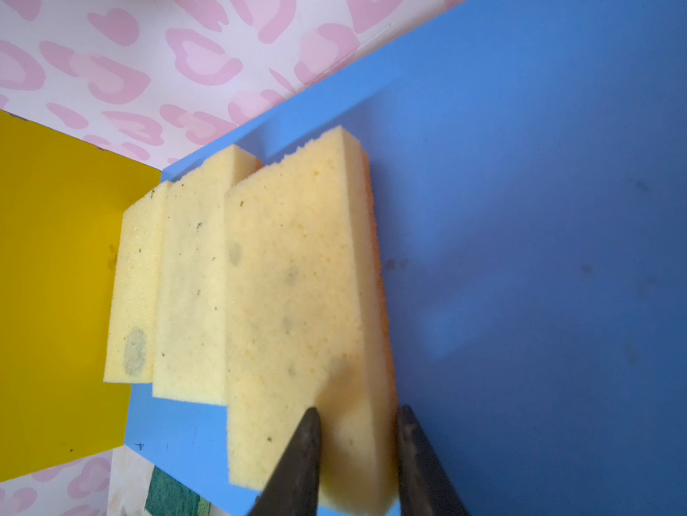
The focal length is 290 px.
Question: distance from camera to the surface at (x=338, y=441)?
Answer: 88 mm

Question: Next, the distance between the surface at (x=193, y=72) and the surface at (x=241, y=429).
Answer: 328 mm

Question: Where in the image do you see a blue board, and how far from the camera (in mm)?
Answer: (x=573, y=224), 77 mm

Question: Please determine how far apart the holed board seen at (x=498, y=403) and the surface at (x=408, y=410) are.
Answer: no holed board in this image

